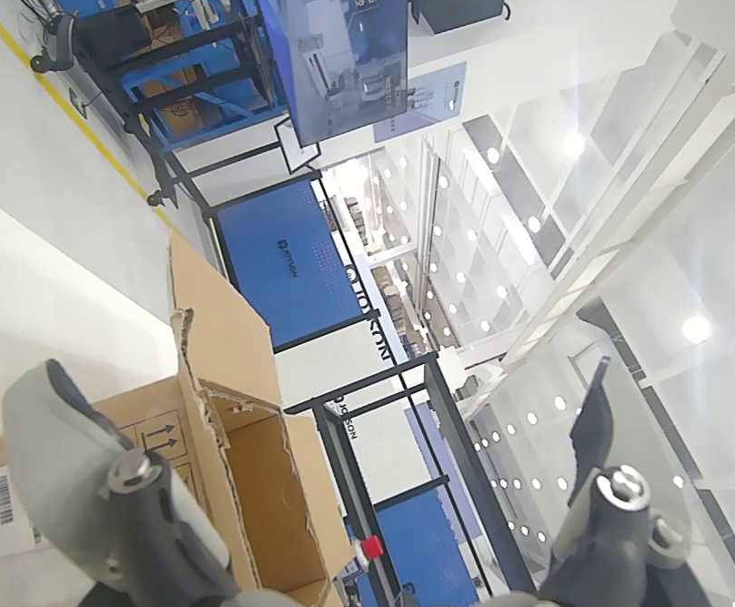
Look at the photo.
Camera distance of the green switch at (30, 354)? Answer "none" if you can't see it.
none
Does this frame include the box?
Yes
